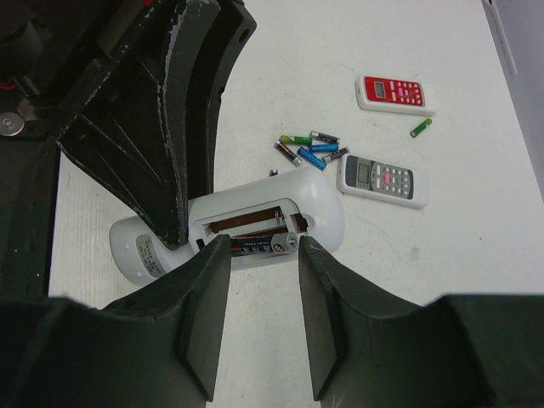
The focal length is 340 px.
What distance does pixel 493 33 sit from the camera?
2.044 feet

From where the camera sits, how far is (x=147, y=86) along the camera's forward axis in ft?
0.491

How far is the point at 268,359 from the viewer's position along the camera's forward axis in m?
0.369

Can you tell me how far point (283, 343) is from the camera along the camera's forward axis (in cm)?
37.7

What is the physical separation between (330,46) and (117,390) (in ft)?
1.825

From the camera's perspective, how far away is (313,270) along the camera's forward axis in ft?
0.347

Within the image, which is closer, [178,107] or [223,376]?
[178,107]

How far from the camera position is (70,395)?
0.036m

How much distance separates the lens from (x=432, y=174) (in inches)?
19.45

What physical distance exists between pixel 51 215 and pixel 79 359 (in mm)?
388

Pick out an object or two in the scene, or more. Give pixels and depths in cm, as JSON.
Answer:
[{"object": "dark battery", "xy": [254, 247], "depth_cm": 16.9}]

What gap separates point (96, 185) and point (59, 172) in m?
0.043

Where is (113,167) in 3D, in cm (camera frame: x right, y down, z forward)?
(-8.0, -1.8, 17.1)

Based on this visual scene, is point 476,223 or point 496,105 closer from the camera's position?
point 476,223

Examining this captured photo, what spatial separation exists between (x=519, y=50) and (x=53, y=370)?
0.801m

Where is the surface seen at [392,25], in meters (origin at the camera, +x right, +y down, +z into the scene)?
(0.208, -0.301, 0.564)

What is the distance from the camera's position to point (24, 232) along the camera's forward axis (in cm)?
34.9

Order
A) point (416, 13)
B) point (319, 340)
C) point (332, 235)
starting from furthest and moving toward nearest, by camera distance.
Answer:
point (416, 13) → point (332, 235) → point (319, 340)
